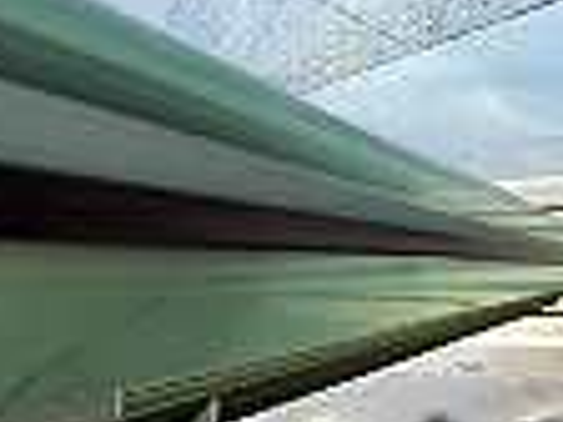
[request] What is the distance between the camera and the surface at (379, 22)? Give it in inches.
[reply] 43.9 inches.
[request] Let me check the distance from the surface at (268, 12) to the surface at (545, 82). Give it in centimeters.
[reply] 75.9 centimeters.
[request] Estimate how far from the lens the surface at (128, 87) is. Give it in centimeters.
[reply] 16.5 centimeters.
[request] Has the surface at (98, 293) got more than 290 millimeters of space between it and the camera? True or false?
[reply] False.
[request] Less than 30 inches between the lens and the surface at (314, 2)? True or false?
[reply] False.
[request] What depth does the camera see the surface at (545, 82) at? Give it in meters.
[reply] 0.875 meters.
